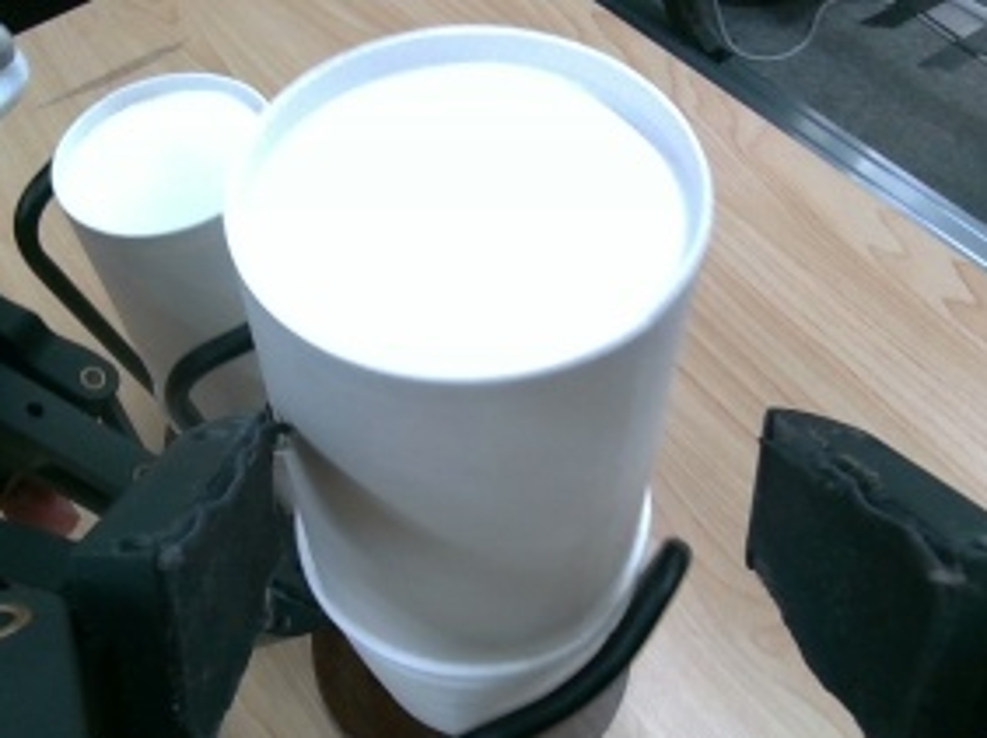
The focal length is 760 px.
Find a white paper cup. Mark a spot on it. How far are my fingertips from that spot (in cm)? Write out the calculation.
Where the fingertips would meet: at (512, 477), depth ≈ 11.2 cm
White paper cup: at (148, 155), depth ≈ 18.2 cm
Ahead = object depth − fingertip depth = 18.2 − 11.2 = 7.0 cm
Right of the fingertips ≈ -8.2 cm
Down from the fingertips ≈ -7.2 cm
Straight-line distance = √(ahead² + right² + down²) = √(7.0² + (-8.2)² + (-7.2)²) = 13.0 cm
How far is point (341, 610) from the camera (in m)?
0.145
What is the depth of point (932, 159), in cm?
122.7
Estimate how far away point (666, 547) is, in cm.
14.9
